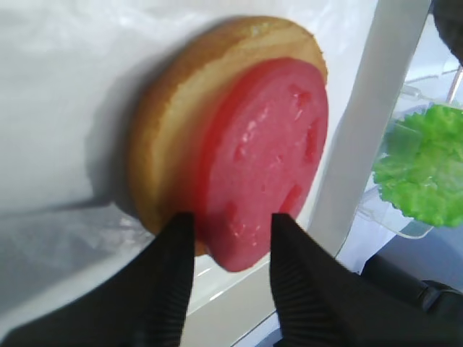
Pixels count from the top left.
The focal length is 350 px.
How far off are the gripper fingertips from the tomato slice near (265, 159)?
3.0 centimeters

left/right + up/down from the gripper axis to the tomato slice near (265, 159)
1.1 centimeters right / 2.3 centimeters up

